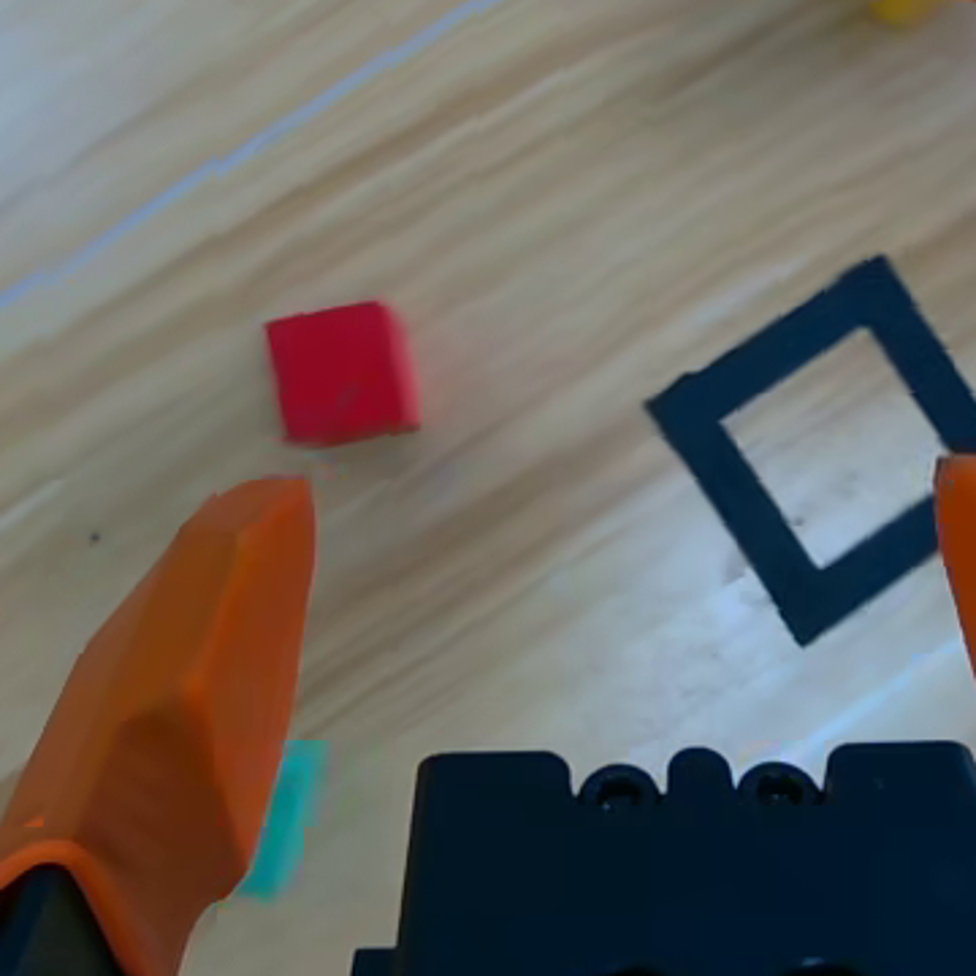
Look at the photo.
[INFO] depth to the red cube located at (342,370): 33.6 centimeters
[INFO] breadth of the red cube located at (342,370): 4.2 centimeters
